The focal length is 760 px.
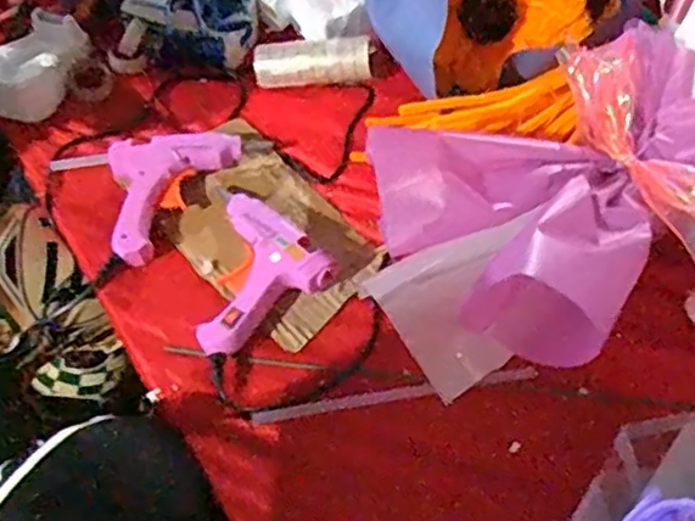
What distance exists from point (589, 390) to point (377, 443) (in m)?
0.143

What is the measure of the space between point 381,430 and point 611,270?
0.183 meters

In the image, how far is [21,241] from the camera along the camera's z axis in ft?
2.067

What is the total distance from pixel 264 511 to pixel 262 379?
0.286 feet

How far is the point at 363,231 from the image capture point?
0.593 m

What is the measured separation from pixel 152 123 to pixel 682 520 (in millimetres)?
500

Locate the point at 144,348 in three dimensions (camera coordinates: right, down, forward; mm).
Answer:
(-139, 60, 529)

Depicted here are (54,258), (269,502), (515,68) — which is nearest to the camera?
(269,502)

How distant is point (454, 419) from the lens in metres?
0.496

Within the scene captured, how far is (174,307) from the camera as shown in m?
0.551

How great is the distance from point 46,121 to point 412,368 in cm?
39.7

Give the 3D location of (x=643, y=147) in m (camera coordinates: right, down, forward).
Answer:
(0.192, -0.073, 0.489)

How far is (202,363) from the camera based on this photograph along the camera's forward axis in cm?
52.5

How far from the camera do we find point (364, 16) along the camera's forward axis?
64.8 centimetres

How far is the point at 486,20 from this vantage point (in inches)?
23.67

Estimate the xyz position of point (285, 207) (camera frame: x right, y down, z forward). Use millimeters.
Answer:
(-49, -42, 604)

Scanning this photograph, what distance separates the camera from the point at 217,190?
0.608 metres

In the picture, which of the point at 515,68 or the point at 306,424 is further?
the point at 515,68

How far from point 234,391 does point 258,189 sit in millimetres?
175

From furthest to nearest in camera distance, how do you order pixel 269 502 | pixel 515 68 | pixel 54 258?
pixel 54 258 → pixel 515 68 → pixel 269 502

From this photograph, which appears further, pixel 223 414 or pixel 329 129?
pixel 329 129

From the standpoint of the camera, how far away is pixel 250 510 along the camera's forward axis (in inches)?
18.71

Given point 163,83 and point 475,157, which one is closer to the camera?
point 475,157
